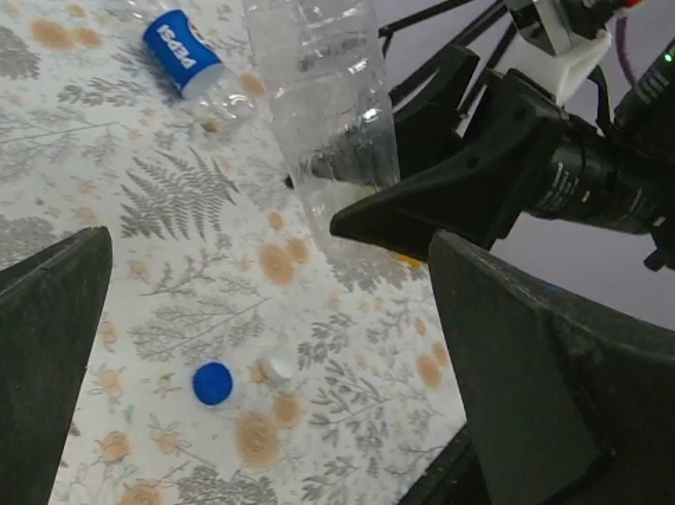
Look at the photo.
**Question:** If the camera were level and pointing due south, would the blue cap at x=213, y=380 be toward the east or west? Return JSON.
**Answer:** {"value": "east"}

**Question:** If the image centre were the origin and the x-axis pointed left, would the blue cap at x=213, y=380's x value be positive or negative? Return JSON.
**Answer:** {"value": "positive"}

